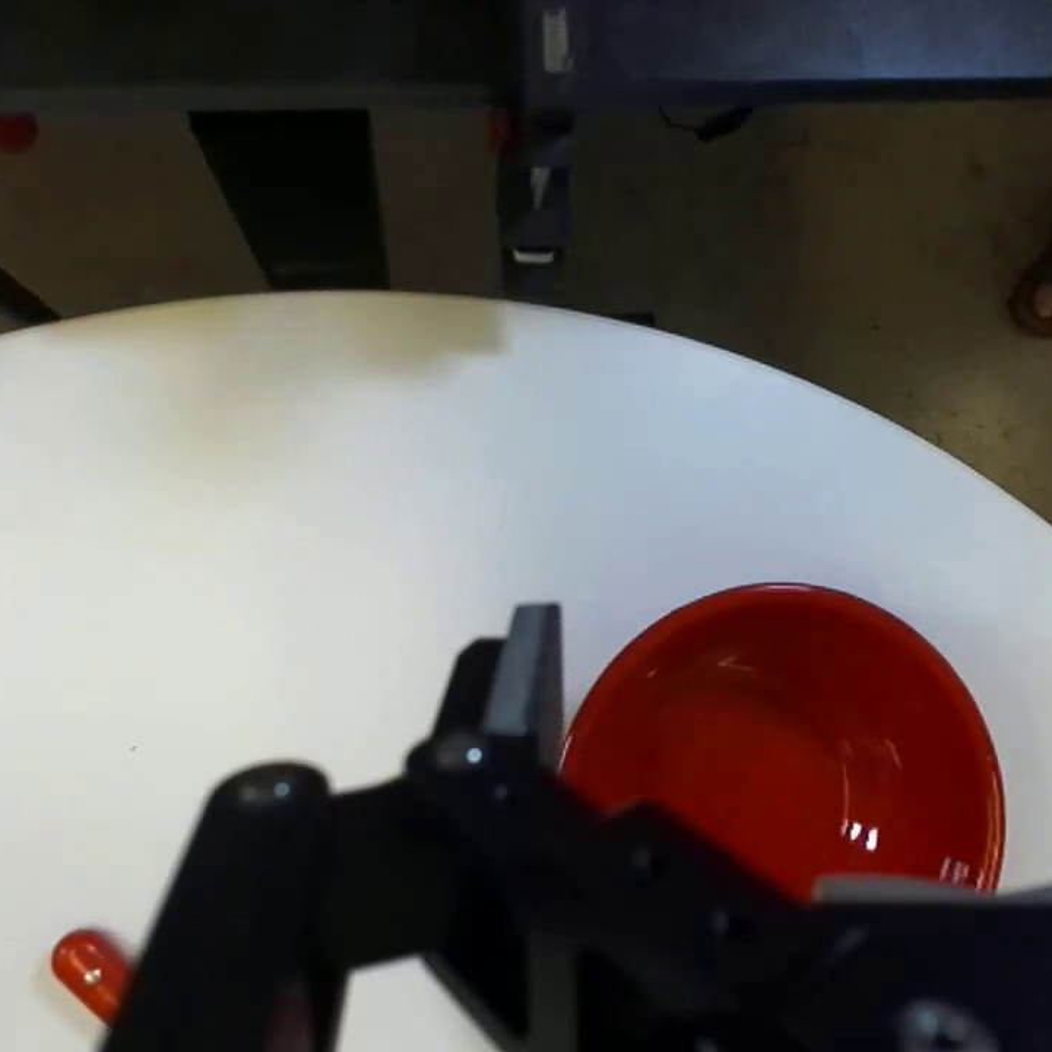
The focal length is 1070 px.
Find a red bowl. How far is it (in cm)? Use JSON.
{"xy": [780, 718], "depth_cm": 42.7}
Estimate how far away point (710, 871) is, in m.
0.09
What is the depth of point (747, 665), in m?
0.42
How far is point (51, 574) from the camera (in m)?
0.39
